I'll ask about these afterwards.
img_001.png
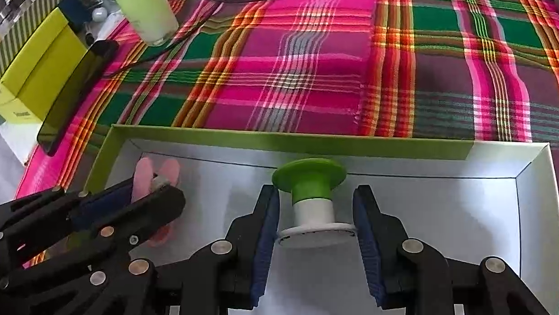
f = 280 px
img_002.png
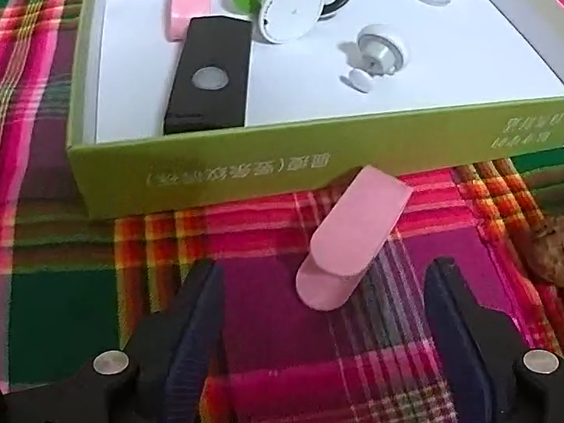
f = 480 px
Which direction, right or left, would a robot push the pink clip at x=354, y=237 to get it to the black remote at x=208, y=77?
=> Left
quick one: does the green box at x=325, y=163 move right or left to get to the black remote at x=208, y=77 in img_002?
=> Left
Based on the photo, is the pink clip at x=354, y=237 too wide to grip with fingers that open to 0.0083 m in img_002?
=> Yes
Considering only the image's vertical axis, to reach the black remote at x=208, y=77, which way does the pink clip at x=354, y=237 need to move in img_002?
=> Up
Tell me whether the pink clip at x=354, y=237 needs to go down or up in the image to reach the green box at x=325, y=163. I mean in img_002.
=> Up
